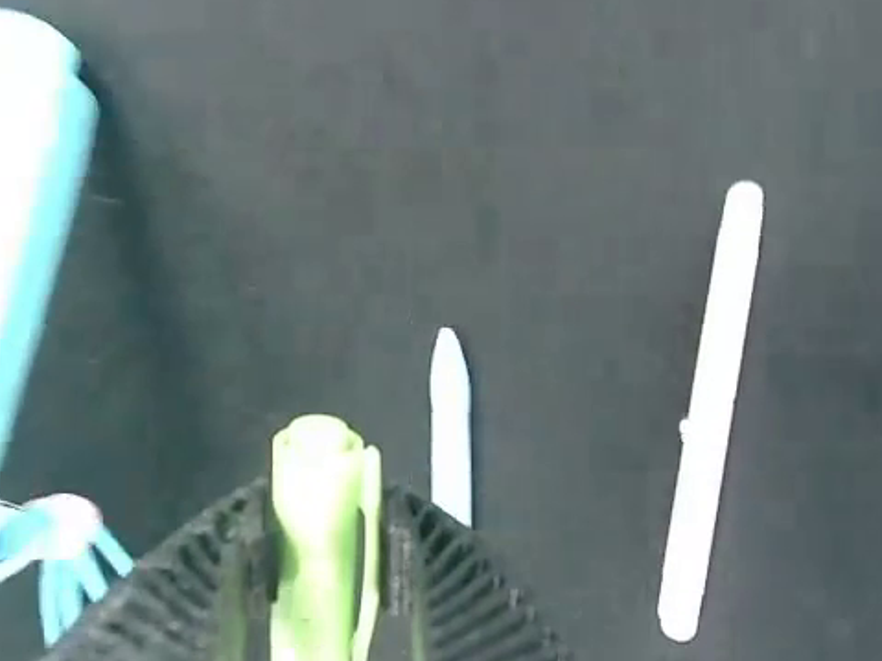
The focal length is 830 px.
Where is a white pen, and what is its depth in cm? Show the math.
Location: (737, 251)
Endpoints: (672, 638), (744, 182)
Span in pixels = √((744 - 672)² + (638 - 182)²) = 462 px
Physical span ≈ 15.4 cm
Depth = focal length × physical span / span in pixels = 830 × 15.4 / 462 = 27.7 cm
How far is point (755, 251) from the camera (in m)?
0.28
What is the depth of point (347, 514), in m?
0.12
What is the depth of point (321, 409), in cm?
28.0
